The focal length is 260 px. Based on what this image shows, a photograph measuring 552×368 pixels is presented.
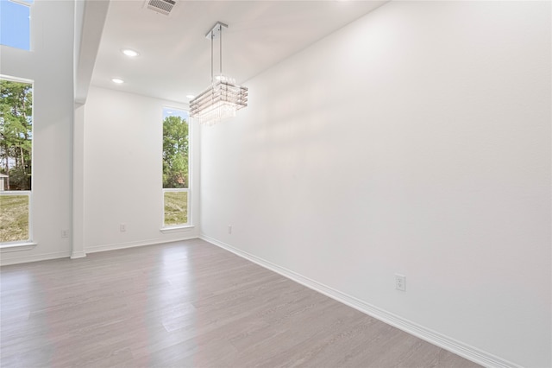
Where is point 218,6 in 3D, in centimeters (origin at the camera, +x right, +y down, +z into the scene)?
(-51, -158, 236)

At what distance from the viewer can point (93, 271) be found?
3.47 m

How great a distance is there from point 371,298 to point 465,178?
1.31 meters

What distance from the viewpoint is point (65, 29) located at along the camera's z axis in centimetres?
403

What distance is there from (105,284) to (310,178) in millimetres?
2648

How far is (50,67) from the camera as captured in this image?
3986mm

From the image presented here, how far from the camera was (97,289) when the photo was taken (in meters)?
2.90

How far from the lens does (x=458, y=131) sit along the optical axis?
1892mm

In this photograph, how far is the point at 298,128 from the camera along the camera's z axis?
3.21 m

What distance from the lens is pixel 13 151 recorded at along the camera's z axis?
3.83m

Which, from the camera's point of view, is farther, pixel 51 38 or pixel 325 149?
pixel 51 38

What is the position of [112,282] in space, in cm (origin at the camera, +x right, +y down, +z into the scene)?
(-191, 115, 309)

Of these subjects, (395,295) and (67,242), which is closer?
(395,295)

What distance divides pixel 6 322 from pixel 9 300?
556 millimetres

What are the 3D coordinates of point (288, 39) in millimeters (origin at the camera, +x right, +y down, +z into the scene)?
(137, -1586, 2906)

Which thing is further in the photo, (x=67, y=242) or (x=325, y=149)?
(x=67, y=242)

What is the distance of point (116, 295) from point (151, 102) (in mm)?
3512

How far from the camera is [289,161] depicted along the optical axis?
132 inches

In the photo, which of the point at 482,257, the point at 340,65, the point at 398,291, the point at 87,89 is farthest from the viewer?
the point at 87,89

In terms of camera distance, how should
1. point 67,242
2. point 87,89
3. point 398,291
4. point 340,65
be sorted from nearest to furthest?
point 398,291 → point 340,65 → point 87,89 → point 67,242

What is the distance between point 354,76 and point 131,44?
247 cm

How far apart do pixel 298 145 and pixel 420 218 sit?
5.21 feet

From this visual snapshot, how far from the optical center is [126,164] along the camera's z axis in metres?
4.70
